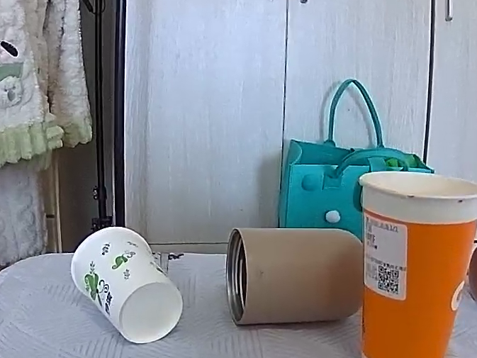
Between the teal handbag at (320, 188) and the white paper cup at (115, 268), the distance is twenty-six inches.
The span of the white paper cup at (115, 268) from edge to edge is two inches.
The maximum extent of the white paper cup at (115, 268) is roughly four inches.
